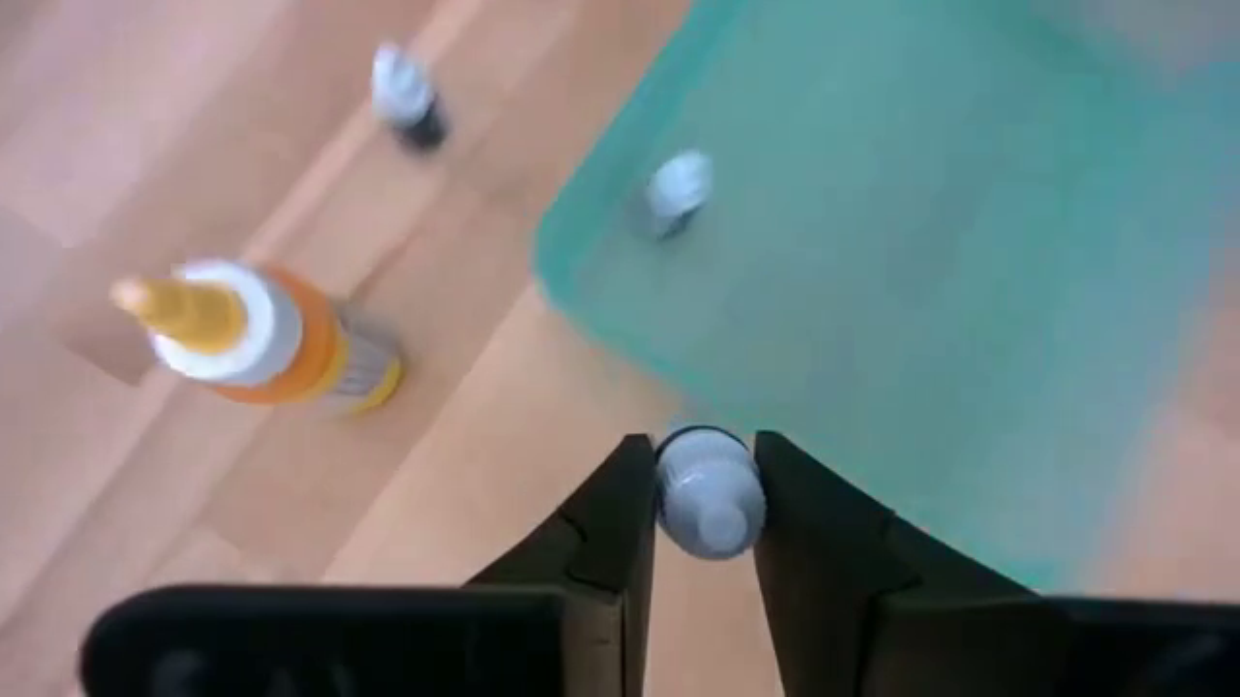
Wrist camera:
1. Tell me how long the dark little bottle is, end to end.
41 mm
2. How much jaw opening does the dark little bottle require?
23 mm
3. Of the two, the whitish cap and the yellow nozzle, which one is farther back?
The yellow nozzle
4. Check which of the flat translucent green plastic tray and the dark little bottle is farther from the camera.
The flat translucent green plastic tray
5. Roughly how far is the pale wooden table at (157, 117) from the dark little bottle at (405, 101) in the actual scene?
97 mm
